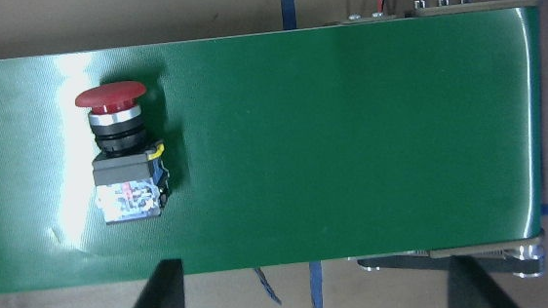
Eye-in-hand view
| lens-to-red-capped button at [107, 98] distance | 10 inches. |
